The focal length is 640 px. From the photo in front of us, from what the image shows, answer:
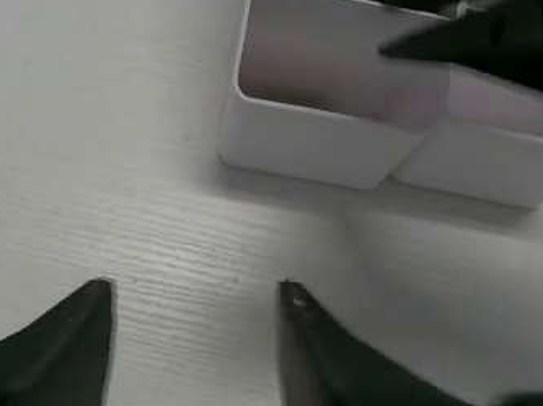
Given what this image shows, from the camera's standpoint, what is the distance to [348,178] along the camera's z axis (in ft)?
1.131

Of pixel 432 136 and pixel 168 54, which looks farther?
pixel 168 54

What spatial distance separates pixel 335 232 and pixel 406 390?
0.261 metres

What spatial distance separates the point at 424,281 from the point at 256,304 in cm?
9.1

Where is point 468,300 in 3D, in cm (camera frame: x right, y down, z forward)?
(10.3, 5.2, 34.4)

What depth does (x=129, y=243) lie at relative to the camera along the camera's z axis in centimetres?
32.0

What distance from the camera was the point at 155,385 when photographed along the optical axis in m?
0.297

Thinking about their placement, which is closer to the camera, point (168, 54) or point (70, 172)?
point (70, 172)

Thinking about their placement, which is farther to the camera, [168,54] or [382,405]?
[168,54]

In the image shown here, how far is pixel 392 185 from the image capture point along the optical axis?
1.185ft

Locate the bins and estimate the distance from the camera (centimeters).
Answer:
[506, 160], 32.3 centimeters

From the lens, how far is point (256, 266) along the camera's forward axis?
329 millimetres

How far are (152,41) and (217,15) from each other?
0.043m

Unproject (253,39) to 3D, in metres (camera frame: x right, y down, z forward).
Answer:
(-0.009, -0.080, 0.316)

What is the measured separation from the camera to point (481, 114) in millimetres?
374

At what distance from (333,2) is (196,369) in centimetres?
18.0

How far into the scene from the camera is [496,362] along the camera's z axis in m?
0.335

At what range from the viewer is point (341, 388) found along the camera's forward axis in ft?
0.273
